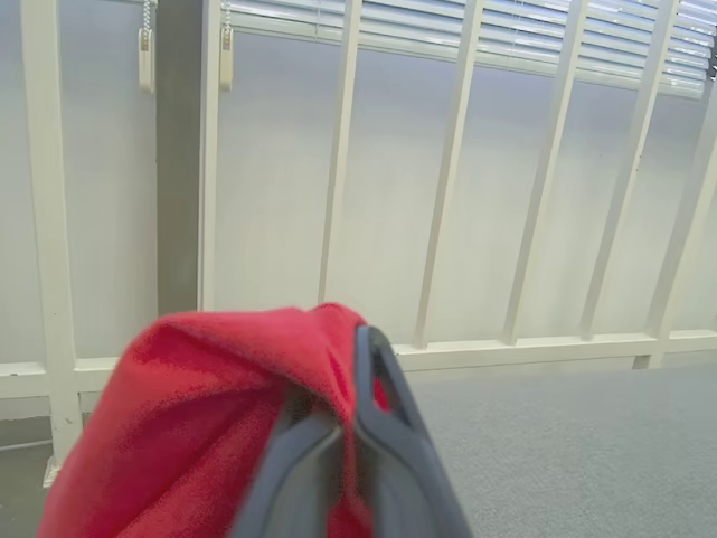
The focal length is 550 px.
Question: How much further from the camera does the spot at pixel 688,227 appear to be than the spot at pixel 0,249?
Answer: 169 millimeters

Question: How much further from the camera does the railing at 565,349 appear to be than the spot at pixel 6,408?
Answer: 228 millimeters

Question: Camera distance of the spot at pixel 239,86?
Answer: 947 millimeters

Question: Give me the range from the camera to the spot at pixel 285,55.
Answer: 965 millimeters

Question: depth from camera for the spot at pixel 301,199
Answer: 1061 millimeters

Question: Based on this photo, what's the distance between the railing at 565,349 and the spot at pixel 688,227?
Answer: 323 millimeters

